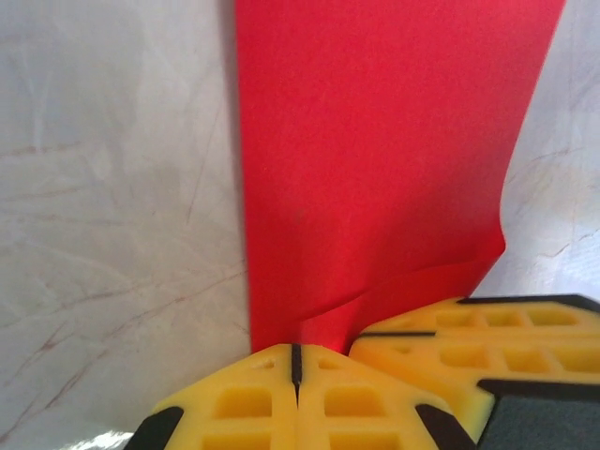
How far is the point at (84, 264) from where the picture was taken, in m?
0.061 m
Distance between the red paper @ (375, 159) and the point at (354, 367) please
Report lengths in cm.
4.5 cm
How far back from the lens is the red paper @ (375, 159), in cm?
8.3 cm
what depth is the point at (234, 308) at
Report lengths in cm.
8.0 cm
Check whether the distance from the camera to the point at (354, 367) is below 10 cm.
yes
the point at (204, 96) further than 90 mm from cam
no
